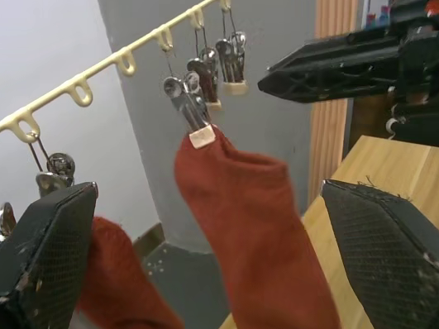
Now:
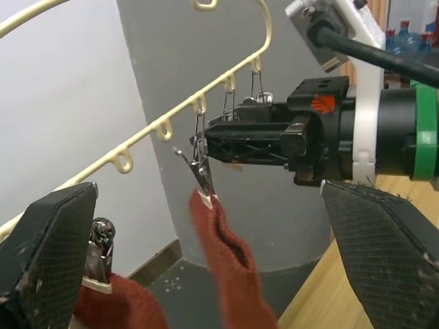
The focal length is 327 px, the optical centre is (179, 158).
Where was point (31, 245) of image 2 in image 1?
on the gripper
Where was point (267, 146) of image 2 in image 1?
moved
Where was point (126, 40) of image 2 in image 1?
[104, 17]
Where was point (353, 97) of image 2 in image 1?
moved
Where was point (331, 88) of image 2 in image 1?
moved
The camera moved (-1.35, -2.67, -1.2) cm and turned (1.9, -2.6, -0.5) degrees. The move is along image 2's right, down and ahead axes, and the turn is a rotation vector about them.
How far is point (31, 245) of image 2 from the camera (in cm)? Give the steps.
In image 1: it moves with the camera, so can't triangulate
Depth ≈ 6.5 cm
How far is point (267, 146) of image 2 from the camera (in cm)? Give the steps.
In image 1: it moved, so can't triangulate
Depth ≈ 18.6 cm
